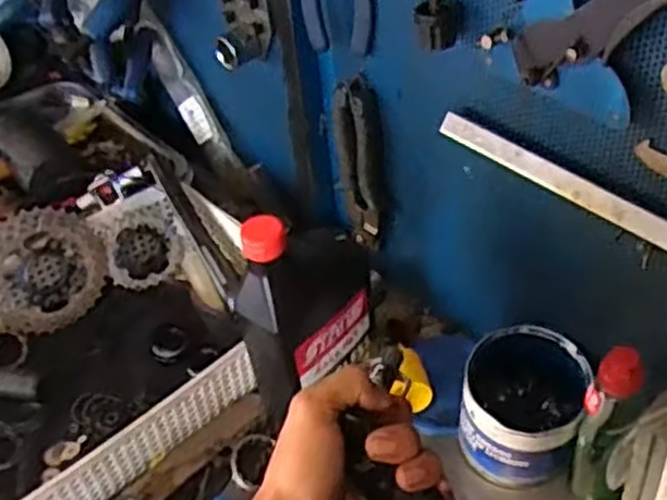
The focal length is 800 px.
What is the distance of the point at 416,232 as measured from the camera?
0.767m

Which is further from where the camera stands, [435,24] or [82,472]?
[82,472]

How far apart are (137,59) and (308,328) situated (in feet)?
1.501

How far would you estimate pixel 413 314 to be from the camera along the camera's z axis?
0.801 metres

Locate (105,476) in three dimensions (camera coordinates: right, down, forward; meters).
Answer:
(-0.187, 0.186, 0.676)

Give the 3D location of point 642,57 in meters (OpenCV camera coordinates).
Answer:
(0.187, -0.117, 0.472)

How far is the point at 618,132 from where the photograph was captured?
0.504m

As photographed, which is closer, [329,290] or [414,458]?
[414,458]

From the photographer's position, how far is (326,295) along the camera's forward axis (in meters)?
0.655

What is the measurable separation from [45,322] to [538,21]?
572 millimetres

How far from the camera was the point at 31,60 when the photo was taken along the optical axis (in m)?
1.031

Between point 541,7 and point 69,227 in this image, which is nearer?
point 541,7

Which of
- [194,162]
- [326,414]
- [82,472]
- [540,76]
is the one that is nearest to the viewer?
[326,414]

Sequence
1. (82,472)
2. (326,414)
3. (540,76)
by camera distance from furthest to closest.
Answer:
(82,472)
(540,76)
(326,414)

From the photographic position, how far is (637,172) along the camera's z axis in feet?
1.706

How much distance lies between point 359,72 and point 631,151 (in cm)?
25.7

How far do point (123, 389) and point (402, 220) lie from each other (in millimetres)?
305

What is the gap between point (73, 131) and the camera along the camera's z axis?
3.360ft

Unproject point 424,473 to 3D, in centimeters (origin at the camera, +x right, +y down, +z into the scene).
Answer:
(5.3, 12.9, 46.3)

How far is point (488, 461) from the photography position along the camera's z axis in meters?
0.657

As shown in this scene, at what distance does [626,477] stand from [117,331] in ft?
1.625

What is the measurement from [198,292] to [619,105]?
0.481m

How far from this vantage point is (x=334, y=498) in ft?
1.483
